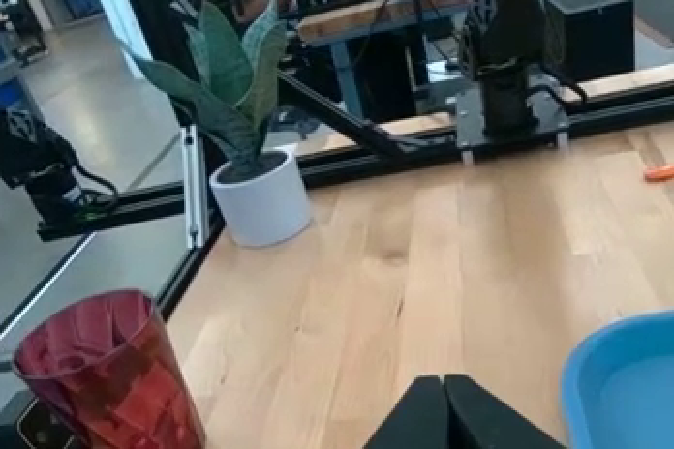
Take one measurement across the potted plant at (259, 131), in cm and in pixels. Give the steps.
Physical size: about 22.5 cm
Edges: (199, 23), (309, 221)
Size in pixels = sqrt((309 - 199)^2 + (221 - 23)^2) = 227 px
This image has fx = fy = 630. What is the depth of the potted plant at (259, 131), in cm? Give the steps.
Depth = focal length * physical size / size in pixels = 630 * 22.5 / 227 = 62.4 cm
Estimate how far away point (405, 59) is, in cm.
224.1
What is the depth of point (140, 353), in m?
0.368
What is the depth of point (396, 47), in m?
2.193
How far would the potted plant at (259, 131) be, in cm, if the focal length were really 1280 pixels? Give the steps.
Depth = focal length * physical size / size in pixels = 1280 * 22.5 / 227 = 126.9 cm
